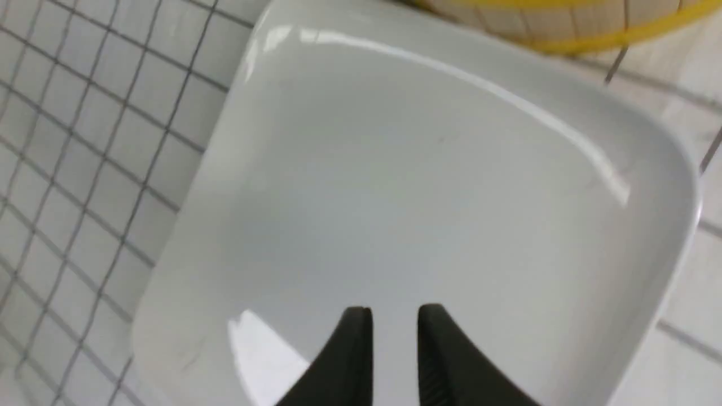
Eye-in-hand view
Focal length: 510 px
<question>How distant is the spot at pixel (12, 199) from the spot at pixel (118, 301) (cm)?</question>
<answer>17.2 centimetres</answer>
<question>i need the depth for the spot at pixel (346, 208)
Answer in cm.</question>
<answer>26.8 centimetres</answer>
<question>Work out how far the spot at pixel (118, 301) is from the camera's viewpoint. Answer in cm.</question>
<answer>36.5 centimetres</answer>
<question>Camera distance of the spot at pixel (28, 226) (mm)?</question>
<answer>431 millimetres</answer>
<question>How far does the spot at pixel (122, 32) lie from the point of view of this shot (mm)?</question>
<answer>381 millimetres</answer>
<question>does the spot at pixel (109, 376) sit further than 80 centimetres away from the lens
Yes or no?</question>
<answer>No</answer>
